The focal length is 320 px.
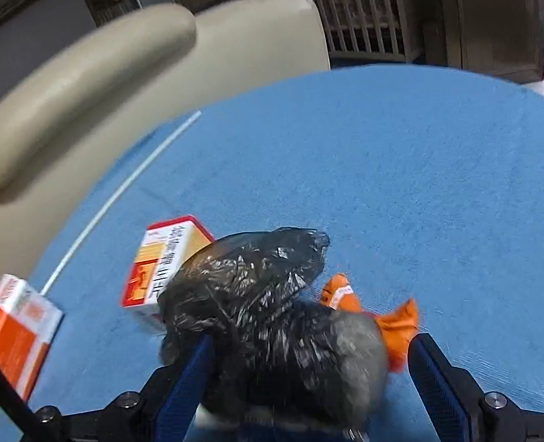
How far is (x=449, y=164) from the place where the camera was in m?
0.266

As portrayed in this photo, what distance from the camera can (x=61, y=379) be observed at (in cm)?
23.7

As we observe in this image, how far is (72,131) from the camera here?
0.447 m

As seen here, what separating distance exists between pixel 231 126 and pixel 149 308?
348 millimetres

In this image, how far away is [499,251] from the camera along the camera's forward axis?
18.6 centimetres

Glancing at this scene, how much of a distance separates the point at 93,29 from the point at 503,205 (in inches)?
180.45

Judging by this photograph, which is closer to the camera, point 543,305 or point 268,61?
point 543,305

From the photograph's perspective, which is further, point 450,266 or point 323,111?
point 323,111

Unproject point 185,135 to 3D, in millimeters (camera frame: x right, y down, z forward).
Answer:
(-150, -148, 516)

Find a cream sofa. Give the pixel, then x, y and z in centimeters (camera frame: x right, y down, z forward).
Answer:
(97,78), at (-28.8, -23.4, 42.0)

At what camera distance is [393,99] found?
1.268 feet

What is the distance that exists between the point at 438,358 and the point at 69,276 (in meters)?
0.422

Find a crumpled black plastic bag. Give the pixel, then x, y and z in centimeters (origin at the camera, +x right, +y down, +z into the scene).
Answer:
(272, 325), at (0.0, 4.0, 11.6)

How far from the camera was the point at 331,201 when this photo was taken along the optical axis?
281 mm

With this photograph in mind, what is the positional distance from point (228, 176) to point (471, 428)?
34.9cm

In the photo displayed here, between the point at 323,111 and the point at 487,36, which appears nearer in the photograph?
the point at 323,111

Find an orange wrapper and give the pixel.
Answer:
(380, 320)

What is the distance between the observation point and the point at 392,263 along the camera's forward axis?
21.5 cm

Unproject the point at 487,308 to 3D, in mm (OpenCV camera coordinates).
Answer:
(138, 55, 163)

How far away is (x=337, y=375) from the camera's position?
0.351 feet
